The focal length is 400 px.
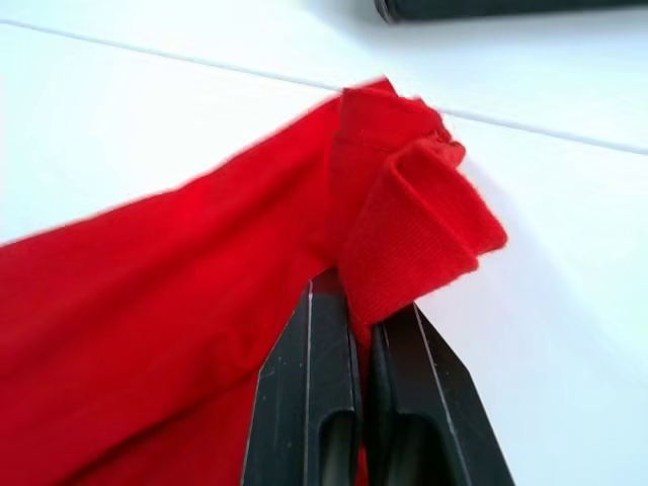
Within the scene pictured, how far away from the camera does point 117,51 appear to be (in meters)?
0.229

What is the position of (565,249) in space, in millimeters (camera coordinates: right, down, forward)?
(85, 4, 140)

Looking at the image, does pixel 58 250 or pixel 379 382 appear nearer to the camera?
pixel 379 382

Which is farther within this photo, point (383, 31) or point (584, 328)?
point (383, 31)

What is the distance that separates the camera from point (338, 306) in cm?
6.7

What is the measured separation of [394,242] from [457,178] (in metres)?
0.016

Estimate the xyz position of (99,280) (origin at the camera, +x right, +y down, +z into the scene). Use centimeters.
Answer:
(-7.9, 1.5, 13.8)

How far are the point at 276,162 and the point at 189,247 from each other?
0.048 metres

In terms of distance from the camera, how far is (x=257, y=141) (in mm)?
180

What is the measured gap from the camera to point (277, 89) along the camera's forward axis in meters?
0.199

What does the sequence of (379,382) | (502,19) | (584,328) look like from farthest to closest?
(502,19)
(584,328)
(379,382)

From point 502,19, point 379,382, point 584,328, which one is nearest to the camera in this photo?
point 379,382

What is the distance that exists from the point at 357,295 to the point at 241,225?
0.091m

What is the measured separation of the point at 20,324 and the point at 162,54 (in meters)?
0.163

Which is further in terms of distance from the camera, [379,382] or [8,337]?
[8,337]

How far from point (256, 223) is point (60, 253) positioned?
0.240 ft

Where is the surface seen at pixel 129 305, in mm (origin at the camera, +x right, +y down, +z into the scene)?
(-66, 22, 134)

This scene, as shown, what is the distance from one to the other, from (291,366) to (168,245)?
10.0cm

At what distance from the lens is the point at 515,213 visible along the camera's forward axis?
0.150 m

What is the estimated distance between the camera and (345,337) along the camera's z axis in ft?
0.203

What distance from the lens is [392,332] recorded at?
0.206 feet

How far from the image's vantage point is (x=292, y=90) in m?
0.198

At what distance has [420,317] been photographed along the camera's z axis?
0.216 ft
